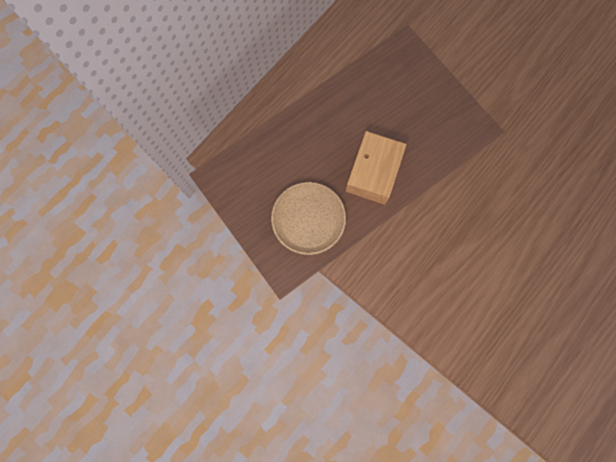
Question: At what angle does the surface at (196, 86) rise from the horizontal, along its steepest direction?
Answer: 90 degrees

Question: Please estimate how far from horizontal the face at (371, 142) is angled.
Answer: 0 degrees

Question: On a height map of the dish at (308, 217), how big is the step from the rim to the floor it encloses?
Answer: 2.0 cm

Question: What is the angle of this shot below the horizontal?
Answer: 78 degrees

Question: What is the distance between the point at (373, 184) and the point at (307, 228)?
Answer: 12.1 cm

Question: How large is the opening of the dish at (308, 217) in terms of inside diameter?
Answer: 10.7 cm

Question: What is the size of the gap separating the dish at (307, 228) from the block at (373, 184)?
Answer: 2.0 cm

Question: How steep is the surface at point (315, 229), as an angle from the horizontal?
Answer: 0 degrees

